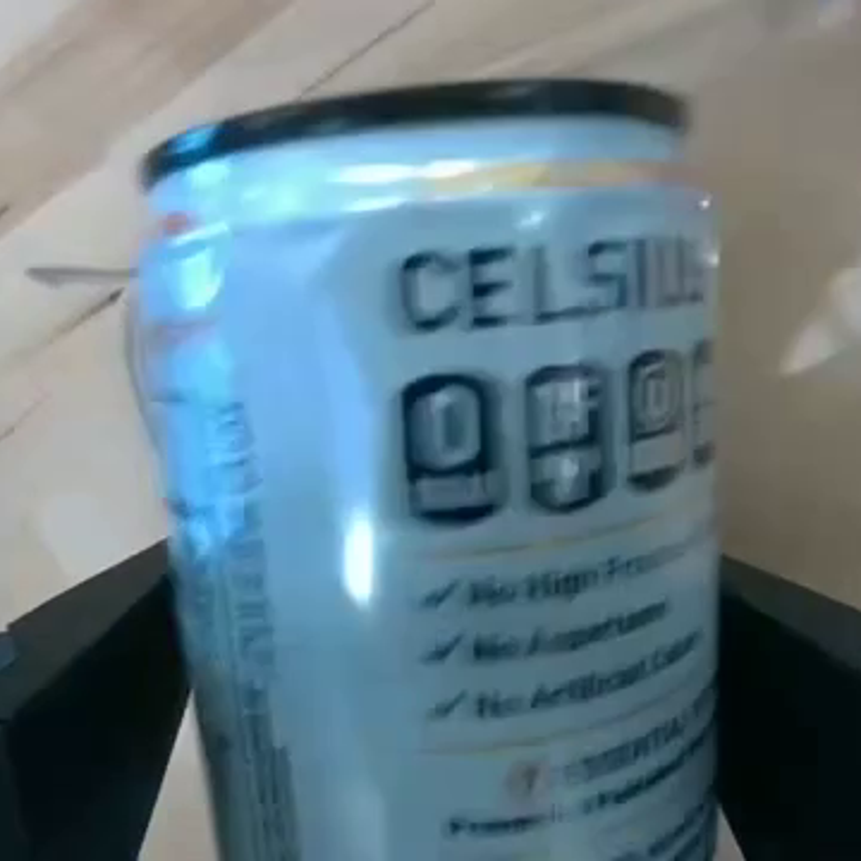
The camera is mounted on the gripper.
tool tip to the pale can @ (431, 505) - 5.2cm
